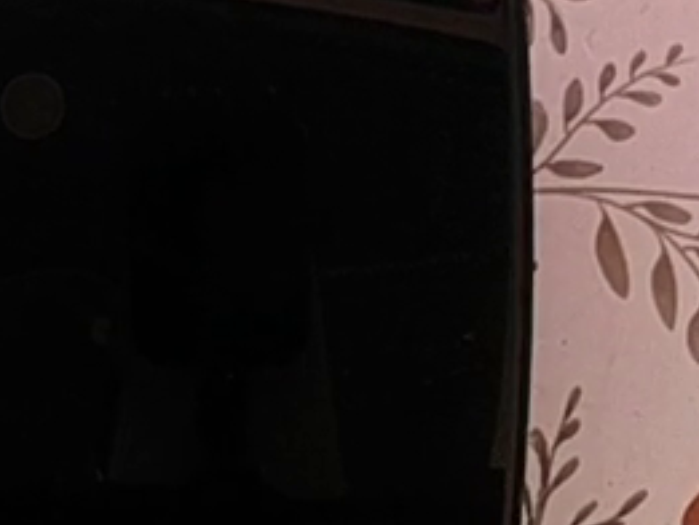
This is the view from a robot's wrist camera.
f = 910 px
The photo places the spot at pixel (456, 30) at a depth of 9 cm.
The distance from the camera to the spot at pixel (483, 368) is 9 cm.
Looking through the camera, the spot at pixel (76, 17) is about 8 cm away.
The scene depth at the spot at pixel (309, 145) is 9 cm.
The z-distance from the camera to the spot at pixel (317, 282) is 9 cm.
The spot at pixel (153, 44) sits 9 cm from the camera.
